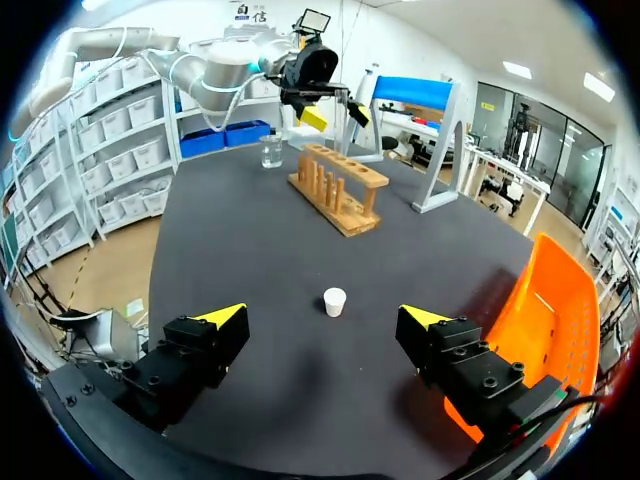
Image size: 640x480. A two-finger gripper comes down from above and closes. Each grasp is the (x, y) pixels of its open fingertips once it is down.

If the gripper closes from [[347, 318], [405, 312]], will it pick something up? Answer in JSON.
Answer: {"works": false, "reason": "finger_hits_object"}

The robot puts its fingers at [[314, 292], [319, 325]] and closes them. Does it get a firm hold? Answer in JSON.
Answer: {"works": false, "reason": "slips"}

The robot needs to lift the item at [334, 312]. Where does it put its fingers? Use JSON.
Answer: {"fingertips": [[314, 305], [354, 309]]}

